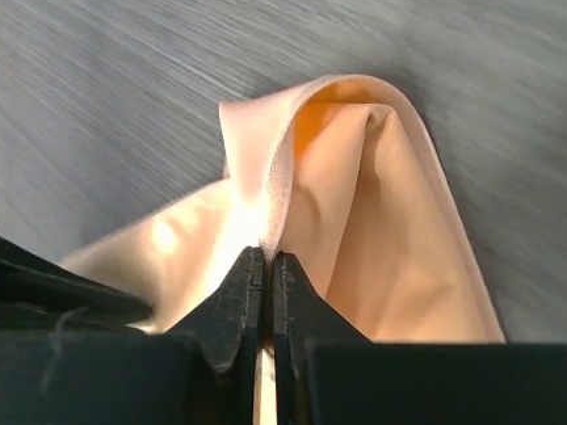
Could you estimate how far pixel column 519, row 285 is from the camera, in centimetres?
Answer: It's roughly 14.3 centimetres from the lens.
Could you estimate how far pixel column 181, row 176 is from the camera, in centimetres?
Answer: It's roughly 23.5 centimetres from the lens.
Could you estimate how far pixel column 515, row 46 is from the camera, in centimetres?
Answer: It's roughly 13.2 centimetres from the lens.
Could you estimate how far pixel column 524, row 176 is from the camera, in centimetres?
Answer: It's roughly 13.7 centimetres from the lens.
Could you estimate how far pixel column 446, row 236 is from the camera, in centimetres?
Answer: It's roughly 15.0 centimetres from the lens.
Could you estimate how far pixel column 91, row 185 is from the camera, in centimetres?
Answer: It's roughly 29.4 centimetres from the lens.
